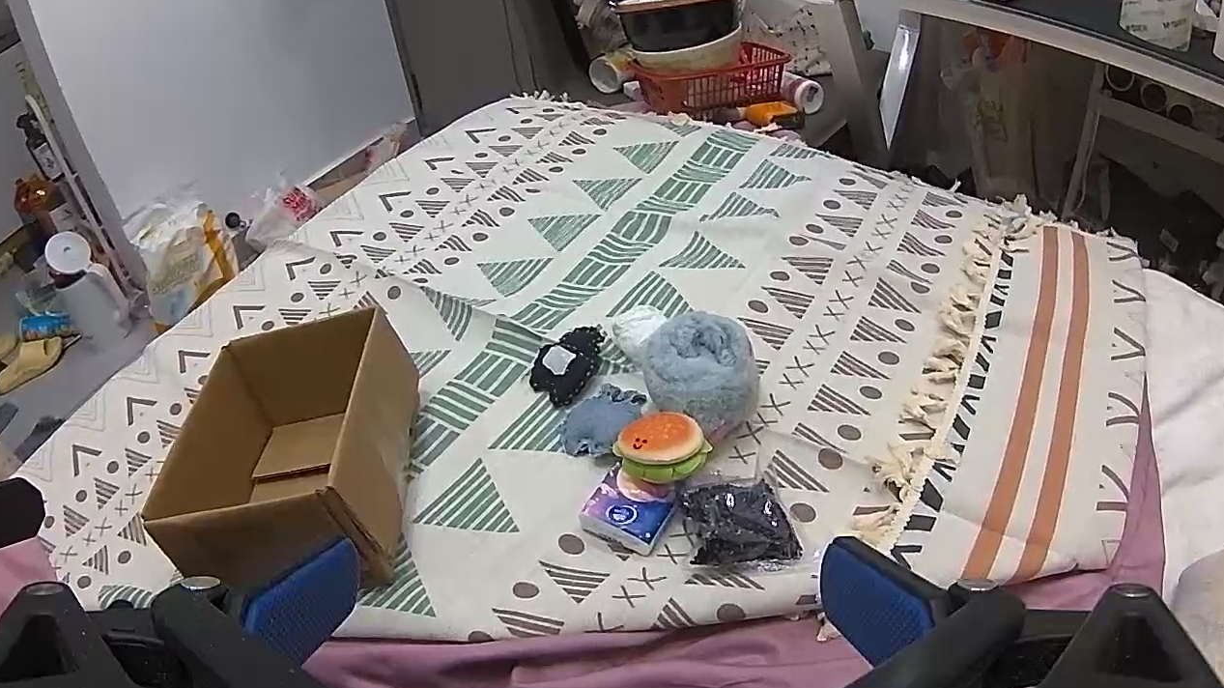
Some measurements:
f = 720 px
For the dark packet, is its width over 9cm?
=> No
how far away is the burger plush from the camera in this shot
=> It's about 44.6cm away.
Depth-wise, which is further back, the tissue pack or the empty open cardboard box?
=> The empty open cardboard box sits farther back.
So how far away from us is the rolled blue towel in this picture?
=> Estimated at 47.6cm.
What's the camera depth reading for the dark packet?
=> 42.8cm.
